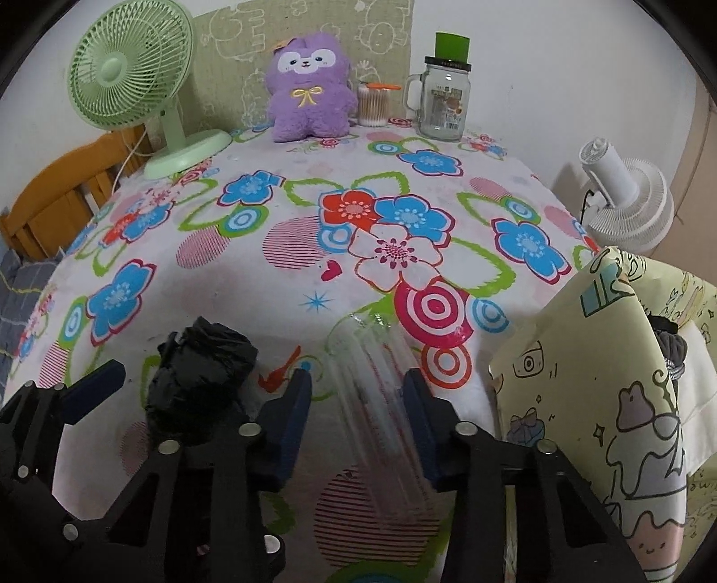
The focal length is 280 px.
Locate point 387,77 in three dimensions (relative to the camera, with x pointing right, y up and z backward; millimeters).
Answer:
(58, 432, -383)

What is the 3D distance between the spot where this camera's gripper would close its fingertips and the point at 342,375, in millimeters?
15

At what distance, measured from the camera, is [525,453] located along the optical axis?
0.063 m

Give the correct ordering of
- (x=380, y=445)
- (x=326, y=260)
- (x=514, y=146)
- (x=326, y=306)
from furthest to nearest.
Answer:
(x=514, y=146) > (x=326, y=260) > (x=326, y=306) > (x=380, y=445)

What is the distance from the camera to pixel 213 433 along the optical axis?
0.315 ft

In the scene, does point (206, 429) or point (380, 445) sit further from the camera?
point (380, 445)

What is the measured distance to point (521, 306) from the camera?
16.8 centimetres

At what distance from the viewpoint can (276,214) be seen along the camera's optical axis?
0.230 meters

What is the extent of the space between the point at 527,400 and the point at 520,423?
0.037ft

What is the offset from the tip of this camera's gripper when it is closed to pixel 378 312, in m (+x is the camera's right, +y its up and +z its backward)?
(0.012, 0.033, -0.037)

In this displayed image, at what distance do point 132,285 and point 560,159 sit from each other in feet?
2.846

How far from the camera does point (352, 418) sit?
0.419ft

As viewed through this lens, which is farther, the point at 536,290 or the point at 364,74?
the point at 364,74

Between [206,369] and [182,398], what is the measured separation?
0.018 meters

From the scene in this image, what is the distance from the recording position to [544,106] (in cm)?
38.7

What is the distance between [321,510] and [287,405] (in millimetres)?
61

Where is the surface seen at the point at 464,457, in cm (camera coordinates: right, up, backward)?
(3.1, -4.3, -6.6)

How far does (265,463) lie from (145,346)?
149mm

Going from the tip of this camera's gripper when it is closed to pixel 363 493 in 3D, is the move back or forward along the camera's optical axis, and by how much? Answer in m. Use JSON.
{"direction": "back", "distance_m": 0.024}

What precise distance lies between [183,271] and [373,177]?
208 millimetres

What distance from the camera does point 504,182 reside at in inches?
11.21

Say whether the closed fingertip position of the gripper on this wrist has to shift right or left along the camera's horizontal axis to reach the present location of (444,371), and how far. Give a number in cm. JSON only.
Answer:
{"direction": "right", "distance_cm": 4.7}

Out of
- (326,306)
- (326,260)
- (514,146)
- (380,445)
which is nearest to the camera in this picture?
(380,445)

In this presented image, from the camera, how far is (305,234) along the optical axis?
211mm

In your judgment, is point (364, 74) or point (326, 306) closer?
point (326, 306)

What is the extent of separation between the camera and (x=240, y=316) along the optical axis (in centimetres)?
16.4

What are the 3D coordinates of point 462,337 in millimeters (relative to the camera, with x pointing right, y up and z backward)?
(63, -18, -156)
